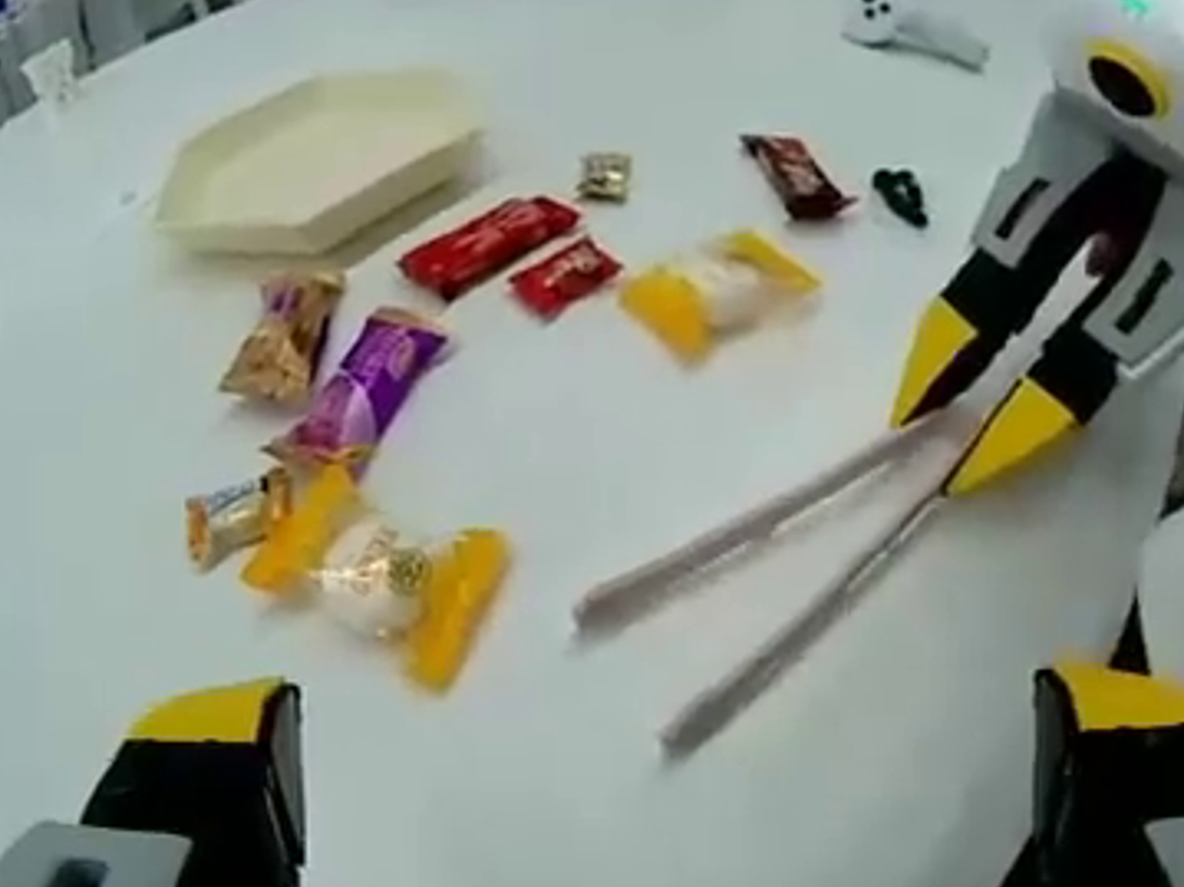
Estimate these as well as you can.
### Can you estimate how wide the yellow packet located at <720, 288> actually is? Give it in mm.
37 mm

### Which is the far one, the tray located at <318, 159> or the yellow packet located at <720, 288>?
the tray

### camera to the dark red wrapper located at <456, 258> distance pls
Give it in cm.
30 cm

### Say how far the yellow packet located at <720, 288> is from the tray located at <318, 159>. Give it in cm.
28 cm

